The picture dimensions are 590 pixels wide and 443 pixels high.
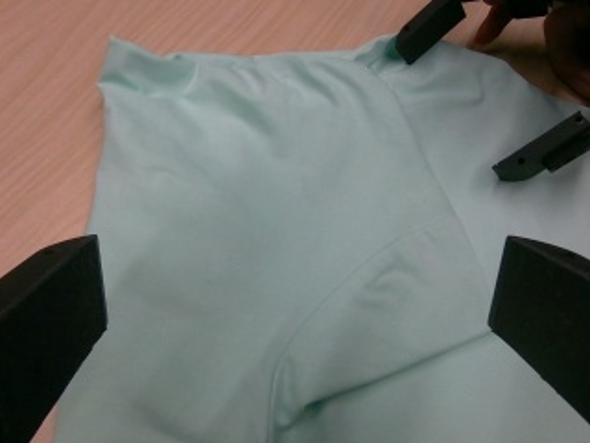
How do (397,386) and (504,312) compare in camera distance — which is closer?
(504,312)

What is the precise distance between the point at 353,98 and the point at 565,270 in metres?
0.187

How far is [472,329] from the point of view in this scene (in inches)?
6.94

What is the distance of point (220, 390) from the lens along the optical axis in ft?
0.499

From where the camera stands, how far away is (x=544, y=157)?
0.197m

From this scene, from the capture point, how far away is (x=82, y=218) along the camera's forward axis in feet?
0.596

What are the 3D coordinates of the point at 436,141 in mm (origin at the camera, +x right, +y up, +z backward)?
(77, 44, -227)

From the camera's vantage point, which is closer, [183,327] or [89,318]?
[89,318]

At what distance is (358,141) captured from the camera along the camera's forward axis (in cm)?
22.2

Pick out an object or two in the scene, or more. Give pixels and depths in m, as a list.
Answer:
- cloth [259,213]: 0.193 m

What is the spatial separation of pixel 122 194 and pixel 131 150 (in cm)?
2.8

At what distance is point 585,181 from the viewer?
22.2 centimetres

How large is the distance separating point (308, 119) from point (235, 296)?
0.361 ft

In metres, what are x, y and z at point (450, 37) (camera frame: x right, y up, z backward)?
(0.101, 0.120, -0.270)

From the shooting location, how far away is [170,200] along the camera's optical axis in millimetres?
191

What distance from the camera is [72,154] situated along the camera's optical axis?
0.199m

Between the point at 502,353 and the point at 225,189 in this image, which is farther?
the point at 225,189

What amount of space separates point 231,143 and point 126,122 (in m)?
0.059
